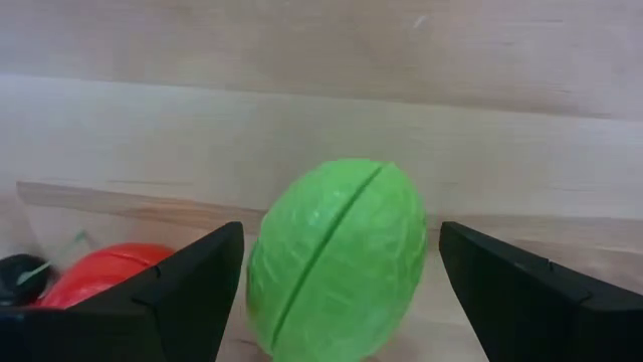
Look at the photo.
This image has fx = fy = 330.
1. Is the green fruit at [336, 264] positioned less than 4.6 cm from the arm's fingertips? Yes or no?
Yes.
